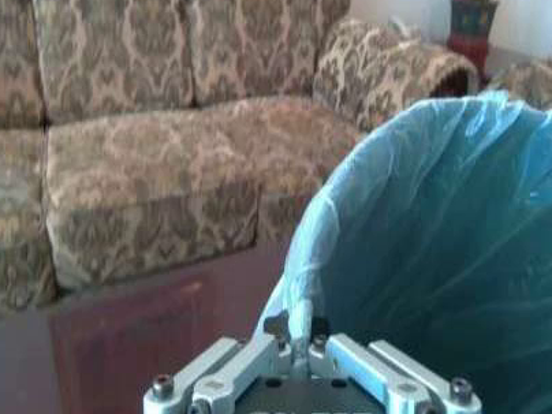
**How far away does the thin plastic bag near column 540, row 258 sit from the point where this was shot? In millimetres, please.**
266 millimetres

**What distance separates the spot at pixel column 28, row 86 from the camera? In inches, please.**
59.1 inches

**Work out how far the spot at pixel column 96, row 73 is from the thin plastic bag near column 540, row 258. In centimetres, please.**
158.5 centimetres

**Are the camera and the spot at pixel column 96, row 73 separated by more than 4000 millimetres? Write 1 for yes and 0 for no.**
0

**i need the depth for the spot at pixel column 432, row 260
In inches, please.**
10.8 inches

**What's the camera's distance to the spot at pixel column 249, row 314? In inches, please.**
30.7 inches

